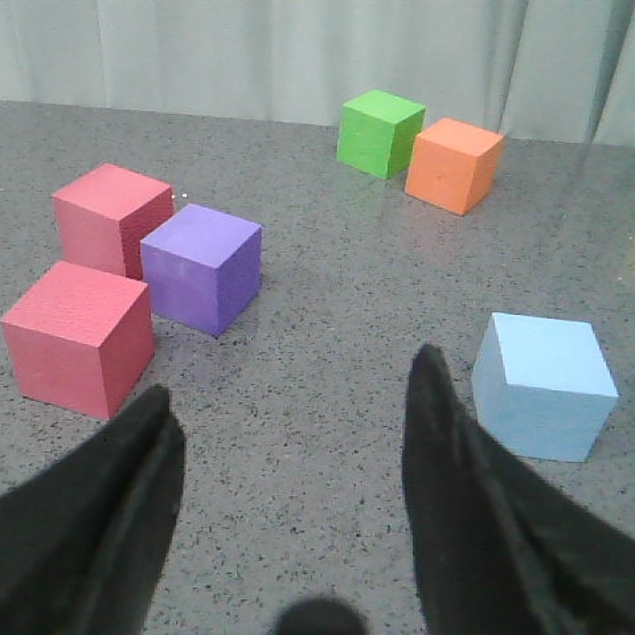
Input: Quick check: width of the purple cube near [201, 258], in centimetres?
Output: ~9.1 cm.
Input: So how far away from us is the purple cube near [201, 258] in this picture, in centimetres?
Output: ~41.7 cm.
